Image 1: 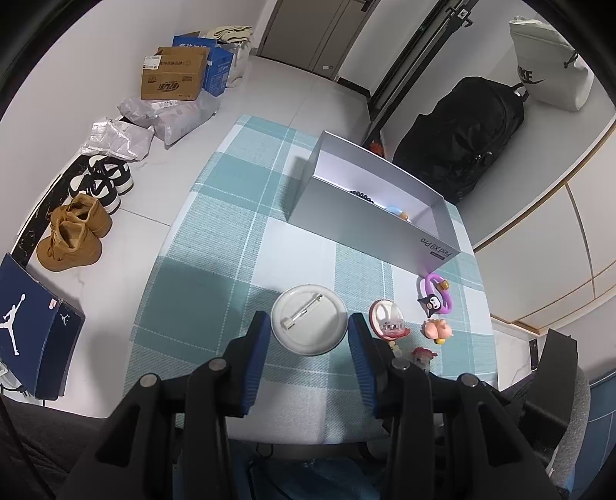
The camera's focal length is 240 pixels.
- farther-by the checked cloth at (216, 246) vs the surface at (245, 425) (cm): 5.8
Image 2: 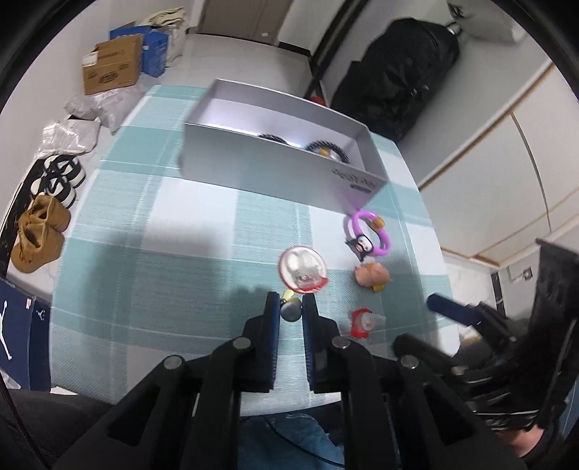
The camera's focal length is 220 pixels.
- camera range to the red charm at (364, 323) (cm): 16.9
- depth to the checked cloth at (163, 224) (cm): 15.7
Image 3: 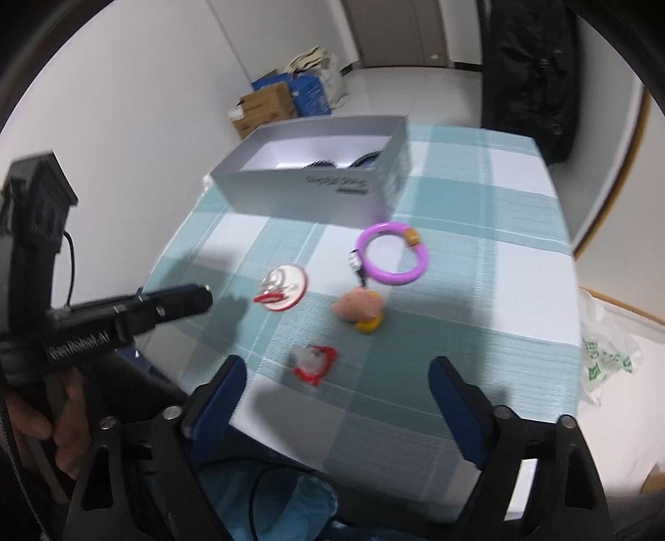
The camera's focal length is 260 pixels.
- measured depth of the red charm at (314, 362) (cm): 15.2
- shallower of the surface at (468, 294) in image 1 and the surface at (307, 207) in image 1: surface at (307, 207) in image 1
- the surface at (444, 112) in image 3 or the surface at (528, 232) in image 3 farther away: surface at (444, 112) in image 3
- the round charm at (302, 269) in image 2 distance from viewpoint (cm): 18.3
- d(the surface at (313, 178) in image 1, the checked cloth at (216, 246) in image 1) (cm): 9.8
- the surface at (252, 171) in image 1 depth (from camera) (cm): 24.6
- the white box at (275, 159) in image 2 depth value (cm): 16.6
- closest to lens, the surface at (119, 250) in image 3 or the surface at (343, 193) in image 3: surface at (343, 193) in image 3
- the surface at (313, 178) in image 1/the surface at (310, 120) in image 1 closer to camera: surface at (313, 178) in image 1
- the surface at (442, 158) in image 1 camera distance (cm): 47.7
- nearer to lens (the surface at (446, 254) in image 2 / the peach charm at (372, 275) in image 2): peach charm at (372, 275) in image 2
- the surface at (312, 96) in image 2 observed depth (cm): 104.0
